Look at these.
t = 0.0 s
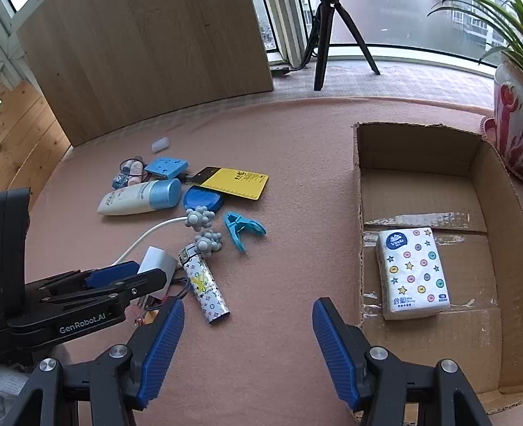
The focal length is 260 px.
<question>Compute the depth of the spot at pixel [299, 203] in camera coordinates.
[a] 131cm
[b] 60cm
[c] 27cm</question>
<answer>c</answer>
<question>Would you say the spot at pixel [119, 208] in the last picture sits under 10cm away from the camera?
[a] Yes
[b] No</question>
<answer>b</answer>
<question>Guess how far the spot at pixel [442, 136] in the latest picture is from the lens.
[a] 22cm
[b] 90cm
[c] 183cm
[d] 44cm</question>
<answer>a</answer>
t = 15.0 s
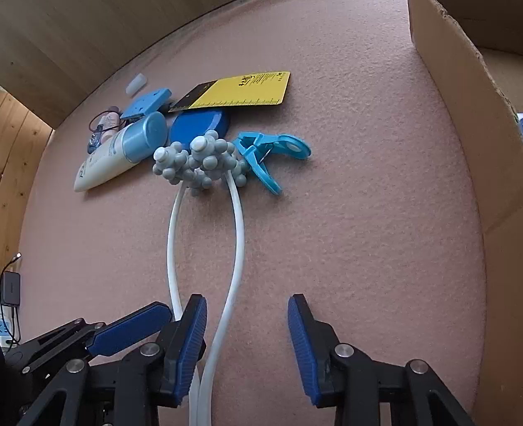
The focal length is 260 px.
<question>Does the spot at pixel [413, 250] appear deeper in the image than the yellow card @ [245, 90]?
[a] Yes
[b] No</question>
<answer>b</answer>
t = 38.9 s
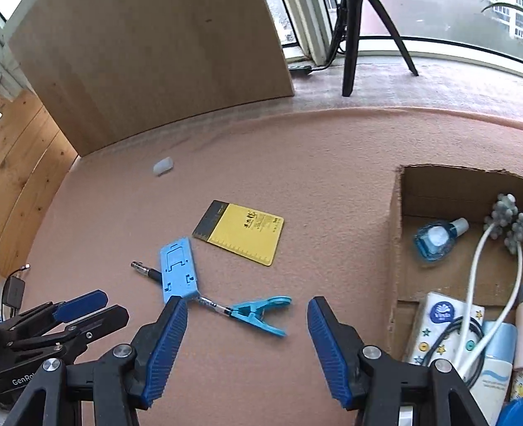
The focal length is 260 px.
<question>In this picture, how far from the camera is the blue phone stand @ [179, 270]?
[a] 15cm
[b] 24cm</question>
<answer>b</answer>
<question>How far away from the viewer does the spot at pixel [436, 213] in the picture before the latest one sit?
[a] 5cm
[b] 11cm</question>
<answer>b</answer>
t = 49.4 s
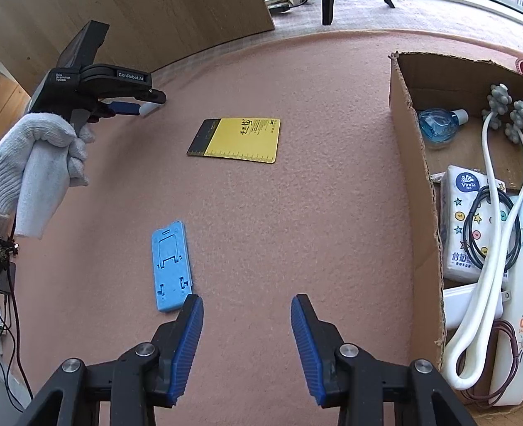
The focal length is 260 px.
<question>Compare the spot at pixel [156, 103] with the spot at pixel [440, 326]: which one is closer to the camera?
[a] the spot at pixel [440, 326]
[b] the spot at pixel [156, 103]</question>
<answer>a</answer>
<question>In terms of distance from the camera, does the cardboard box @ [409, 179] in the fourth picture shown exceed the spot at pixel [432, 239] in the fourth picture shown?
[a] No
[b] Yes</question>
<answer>b</answer>
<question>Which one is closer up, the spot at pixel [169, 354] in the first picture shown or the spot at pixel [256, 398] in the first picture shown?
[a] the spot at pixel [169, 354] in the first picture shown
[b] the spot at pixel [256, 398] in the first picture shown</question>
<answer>a</answer>
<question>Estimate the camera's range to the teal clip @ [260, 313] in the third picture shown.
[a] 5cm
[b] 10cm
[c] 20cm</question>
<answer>c</answer>
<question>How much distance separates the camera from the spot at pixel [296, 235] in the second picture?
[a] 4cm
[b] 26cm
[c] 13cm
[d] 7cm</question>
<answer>c</answer>
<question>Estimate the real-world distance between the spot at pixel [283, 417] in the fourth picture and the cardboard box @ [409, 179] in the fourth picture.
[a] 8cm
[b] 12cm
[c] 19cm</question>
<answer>c</answer>
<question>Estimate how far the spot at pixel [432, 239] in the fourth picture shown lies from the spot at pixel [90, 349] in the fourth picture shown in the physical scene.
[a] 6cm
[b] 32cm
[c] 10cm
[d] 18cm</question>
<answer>b</answer>
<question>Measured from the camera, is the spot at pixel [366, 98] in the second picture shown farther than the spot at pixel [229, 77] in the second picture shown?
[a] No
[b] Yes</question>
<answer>a</answer>
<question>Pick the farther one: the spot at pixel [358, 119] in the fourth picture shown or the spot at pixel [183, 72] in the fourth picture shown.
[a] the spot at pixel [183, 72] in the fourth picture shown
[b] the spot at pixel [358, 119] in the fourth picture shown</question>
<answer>a</answer>
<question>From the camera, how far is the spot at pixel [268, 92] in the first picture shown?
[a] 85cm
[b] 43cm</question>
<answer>b</answer>
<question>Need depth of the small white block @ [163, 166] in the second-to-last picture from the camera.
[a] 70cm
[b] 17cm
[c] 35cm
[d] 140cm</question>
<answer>c</answer>
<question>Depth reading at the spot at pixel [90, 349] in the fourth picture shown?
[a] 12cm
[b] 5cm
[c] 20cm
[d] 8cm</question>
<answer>c</answer>
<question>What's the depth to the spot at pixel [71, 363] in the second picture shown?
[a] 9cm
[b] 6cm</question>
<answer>b</answer>
